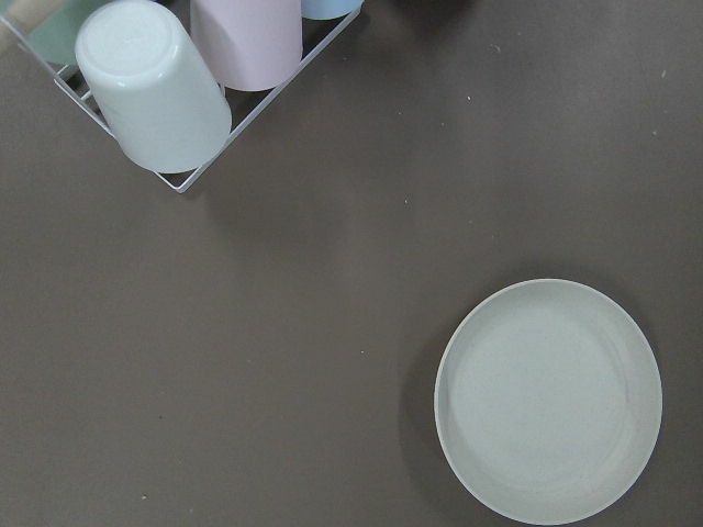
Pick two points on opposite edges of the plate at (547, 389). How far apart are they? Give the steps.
Physical size ≈ 20.1 cm
Opposite edges: (445, 350), (650, 453)
Size in pixels = √((650 - 445)² + (453 - 350)²) = 229 px
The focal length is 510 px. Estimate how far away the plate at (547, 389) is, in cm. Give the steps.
Distance from the camera = focal length · physical size / size in pixels = 510 · 20.1 / 229 = 44.8 cm
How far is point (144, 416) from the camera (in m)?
0.405
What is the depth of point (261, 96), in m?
0.433
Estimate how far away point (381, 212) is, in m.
0.440
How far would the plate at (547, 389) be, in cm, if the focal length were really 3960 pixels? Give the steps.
Distance from the camera = focal length · physical size / size in pixels = 3960 · 20.1 / 229 = 347.6 cm
